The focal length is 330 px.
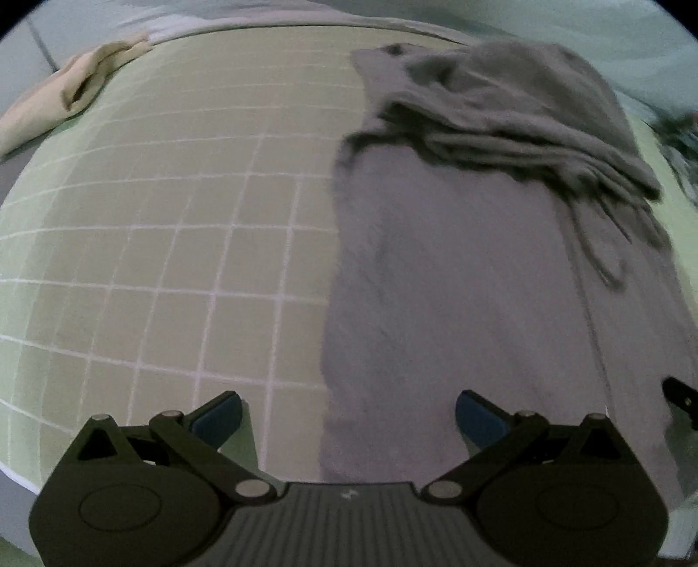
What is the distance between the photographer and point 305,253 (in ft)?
0.61

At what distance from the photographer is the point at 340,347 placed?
0.17 metres

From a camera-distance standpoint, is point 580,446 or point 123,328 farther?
point 123,328

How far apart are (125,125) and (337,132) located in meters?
0.22

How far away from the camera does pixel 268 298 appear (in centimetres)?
17.4

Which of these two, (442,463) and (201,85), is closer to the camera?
(442,463)

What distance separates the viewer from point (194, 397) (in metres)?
0.15

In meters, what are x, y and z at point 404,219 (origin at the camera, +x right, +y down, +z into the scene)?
(0.035, -0.061, 0.196)

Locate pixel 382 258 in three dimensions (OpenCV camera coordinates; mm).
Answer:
(20, -33, 184)

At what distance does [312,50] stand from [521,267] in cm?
34.8

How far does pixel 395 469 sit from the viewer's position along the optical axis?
142mm

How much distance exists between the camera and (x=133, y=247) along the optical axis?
0.18 m

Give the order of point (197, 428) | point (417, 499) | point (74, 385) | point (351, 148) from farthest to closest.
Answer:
point (351, 148), point (74, 385), point (197, 428), point (417, 499)

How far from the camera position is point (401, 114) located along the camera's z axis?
0.693ft

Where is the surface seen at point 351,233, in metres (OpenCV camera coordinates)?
(0.002, -0.050, 0.192)

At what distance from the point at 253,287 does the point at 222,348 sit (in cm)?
3.8

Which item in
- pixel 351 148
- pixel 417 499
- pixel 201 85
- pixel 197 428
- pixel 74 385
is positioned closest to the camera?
pixel 417 499

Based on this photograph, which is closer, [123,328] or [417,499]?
[417,499]

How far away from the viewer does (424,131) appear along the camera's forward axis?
0.21 m

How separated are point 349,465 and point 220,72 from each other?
1.288 ft

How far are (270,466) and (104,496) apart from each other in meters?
0.10

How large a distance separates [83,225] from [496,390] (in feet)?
1.00

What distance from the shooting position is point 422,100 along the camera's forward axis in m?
0.19
